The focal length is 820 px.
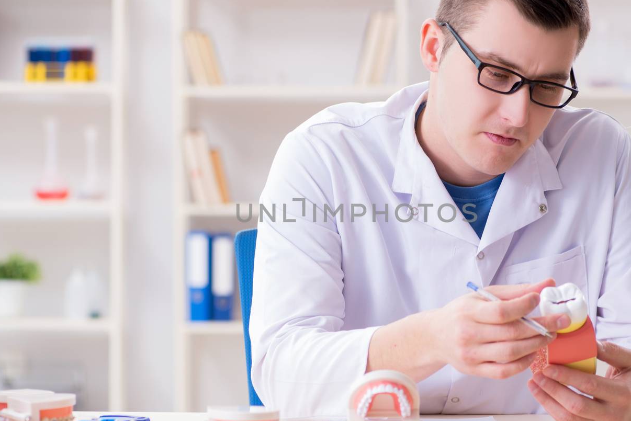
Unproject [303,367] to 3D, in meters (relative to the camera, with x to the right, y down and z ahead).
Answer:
(-0.02, 0.21, 1.12)

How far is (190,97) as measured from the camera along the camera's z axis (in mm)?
2996

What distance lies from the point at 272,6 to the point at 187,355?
134 cm

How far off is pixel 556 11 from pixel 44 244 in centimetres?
246

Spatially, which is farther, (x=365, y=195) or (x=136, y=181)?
(x=136, y=181)

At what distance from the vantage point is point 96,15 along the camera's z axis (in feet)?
10.4

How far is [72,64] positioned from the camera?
3032 mm

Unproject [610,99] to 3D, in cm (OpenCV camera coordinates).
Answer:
(111, -42, 304)

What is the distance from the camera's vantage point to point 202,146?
9.65ft

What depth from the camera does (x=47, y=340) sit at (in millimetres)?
3183

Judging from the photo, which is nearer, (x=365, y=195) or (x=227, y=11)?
(x=365, y=195)

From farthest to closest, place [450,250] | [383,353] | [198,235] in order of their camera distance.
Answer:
[198,235] → [450,250] → [383,353]

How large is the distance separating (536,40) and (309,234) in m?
0.46

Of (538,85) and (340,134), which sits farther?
(340,134)

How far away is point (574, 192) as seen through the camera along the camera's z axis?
4.64 feet

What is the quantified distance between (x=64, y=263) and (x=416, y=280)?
2125mm

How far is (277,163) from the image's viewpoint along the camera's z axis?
1.44 metres

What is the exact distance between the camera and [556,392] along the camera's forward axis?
930 millimetres

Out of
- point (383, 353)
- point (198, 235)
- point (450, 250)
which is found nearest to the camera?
point (383, 353)

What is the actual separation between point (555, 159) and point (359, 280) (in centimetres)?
41

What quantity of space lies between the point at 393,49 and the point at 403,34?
124mm

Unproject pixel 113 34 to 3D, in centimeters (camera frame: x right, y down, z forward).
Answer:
(-75, -66, 312)

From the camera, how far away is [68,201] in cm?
306
